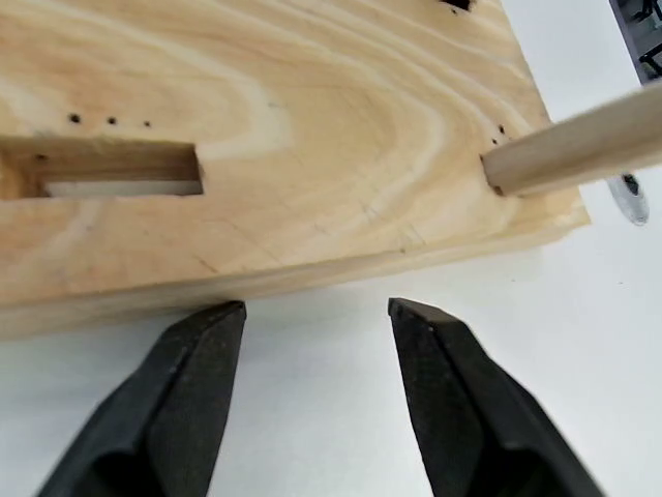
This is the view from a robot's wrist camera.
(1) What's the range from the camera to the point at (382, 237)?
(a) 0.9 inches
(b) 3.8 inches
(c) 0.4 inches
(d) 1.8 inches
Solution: (b) 3.8 inches
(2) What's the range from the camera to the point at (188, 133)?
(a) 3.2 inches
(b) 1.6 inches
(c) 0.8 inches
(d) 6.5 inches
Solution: (a) 3.2 inches
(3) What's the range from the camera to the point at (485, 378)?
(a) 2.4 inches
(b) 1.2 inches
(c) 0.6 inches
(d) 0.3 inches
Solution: (a) 2.4 inches
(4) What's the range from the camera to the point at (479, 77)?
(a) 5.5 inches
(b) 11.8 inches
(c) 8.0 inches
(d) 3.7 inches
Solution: (a) 5.5 inches
